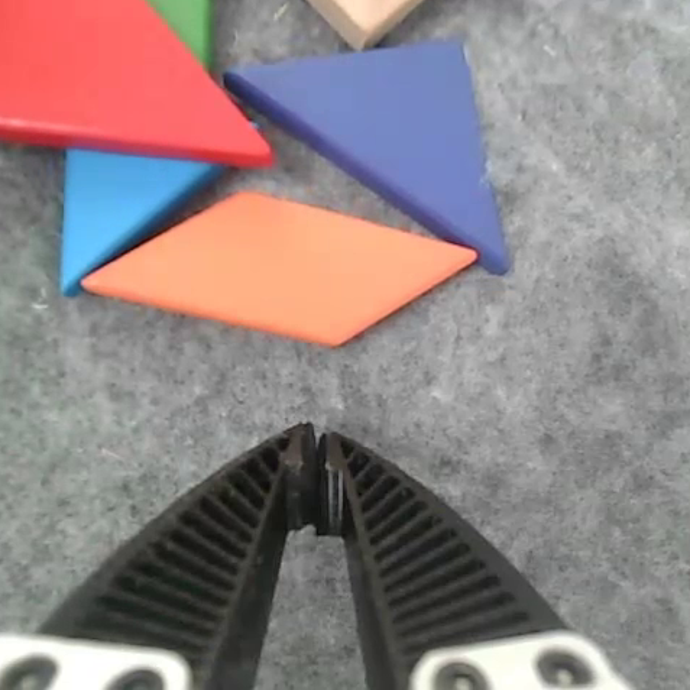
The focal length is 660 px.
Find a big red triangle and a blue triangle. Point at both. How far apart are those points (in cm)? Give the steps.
Big red triangle: at (74, 71), depth ≈ 11.7 cm
Blue triangle: at (389, 115), depth ≈ 13.4 cm
Offset in the image plane ≈ 5.7 cm
Depth offset = 13.4 - 11.7 = 1.7 cm
Straight-line distance = √(offset in the image plane² + depth offset²) = √(5.7² + 1.7²) = 5.9 cm
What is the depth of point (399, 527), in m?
0.103
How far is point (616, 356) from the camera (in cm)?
15.0
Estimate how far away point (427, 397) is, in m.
0.141
